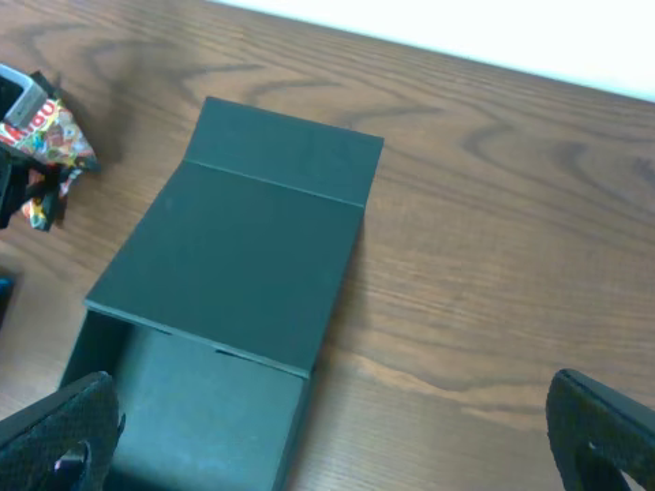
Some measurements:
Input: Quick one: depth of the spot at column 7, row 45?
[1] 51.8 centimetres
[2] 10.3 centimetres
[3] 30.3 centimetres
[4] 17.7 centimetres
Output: 1
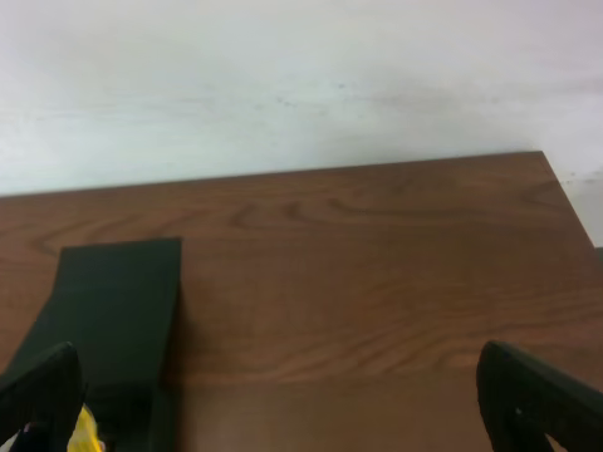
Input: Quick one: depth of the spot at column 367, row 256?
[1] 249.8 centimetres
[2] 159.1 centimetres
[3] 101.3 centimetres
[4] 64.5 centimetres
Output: 4
